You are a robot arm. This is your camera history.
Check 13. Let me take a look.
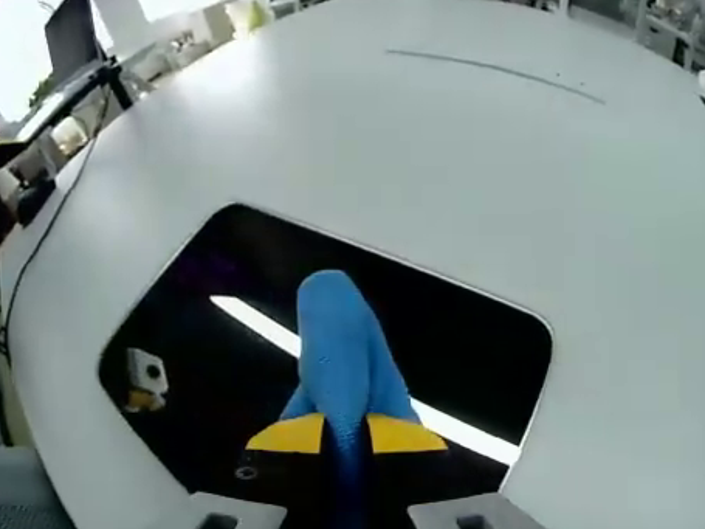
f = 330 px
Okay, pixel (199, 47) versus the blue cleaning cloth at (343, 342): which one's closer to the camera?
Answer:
The blue cleaning cloth at (343, 342).
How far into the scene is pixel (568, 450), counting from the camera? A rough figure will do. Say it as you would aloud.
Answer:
Eleven centimetres.
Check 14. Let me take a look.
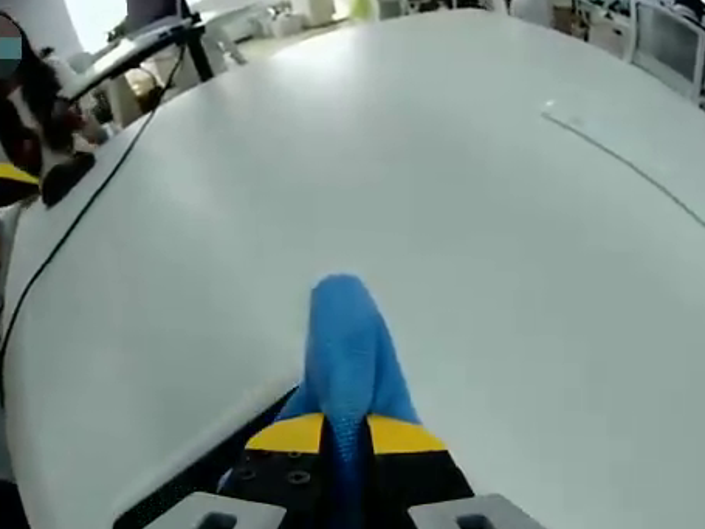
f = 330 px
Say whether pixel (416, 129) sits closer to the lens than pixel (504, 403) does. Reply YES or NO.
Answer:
NO.
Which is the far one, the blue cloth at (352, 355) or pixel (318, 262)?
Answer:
Pixel (318, 262).
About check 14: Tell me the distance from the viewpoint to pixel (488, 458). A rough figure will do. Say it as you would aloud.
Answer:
Eleven centimetres.
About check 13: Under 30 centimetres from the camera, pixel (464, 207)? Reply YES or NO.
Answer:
YES.
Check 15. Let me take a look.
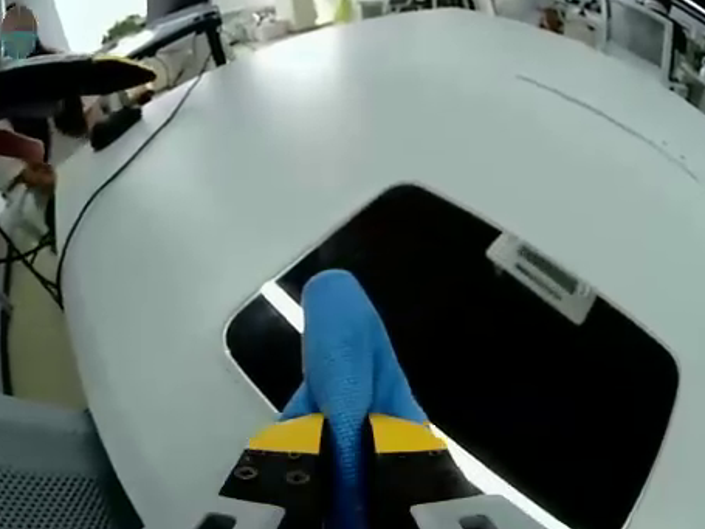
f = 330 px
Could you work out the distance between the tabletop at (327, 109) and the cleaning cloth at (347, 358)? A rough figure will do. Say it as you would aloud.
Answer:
Twenty-eight centimetres.
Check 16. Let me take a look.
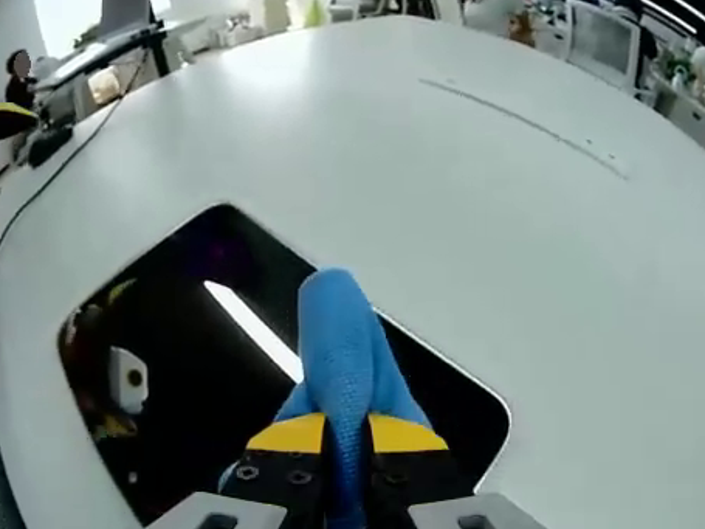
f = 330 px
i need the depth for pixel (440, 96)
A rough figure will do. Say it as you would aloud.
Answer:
Thirty-five centimetres.
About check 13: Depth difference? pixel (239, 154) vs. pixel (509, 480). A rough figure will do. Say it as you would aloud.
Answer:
Seventeen centimetres.
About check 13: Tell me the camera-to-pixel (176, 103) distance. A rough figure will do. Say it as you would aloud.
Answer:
Forty-two centimetres.
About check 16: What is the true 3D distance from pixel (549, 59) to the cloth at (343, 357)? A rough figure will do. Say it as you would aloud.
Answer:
Ninety-two centimetres.
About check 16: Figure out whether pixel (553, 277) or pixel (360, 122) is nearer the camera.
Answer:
Pixel (553, 277).
